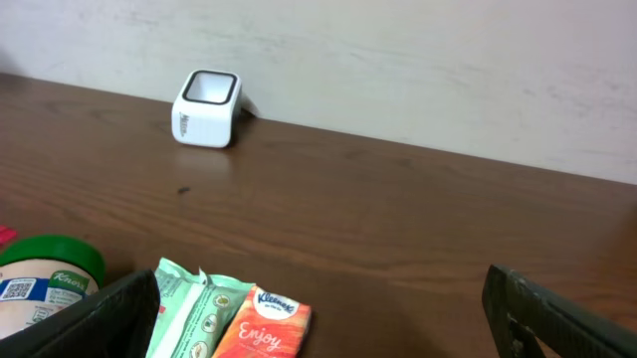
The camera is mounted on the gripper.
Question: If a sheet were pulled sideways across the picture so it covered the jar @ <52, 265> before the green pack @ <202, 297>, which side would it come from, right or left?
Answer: left

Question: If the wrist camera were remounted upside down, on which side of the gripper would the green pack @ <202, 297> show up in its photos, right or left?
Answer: right

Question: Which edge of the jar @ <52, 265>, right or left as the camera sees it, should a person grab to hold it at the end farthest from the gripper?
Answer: left

